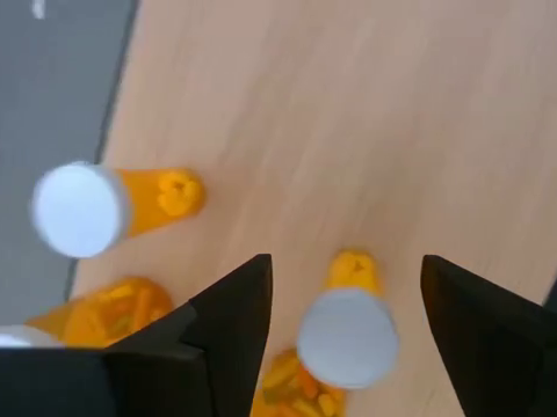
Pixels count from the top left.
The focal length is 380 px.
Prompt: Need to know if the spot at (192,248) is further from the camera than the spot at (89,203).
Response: Yes.

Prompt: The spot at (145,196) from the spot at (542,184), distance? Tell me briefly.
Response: 0.142 m or so.

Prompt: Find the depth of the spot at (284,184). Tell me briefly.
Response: Looks like 0.155 m.

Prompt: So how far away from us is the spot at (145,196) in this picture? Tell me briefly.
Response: It's roughly 0.122 m from the lens.

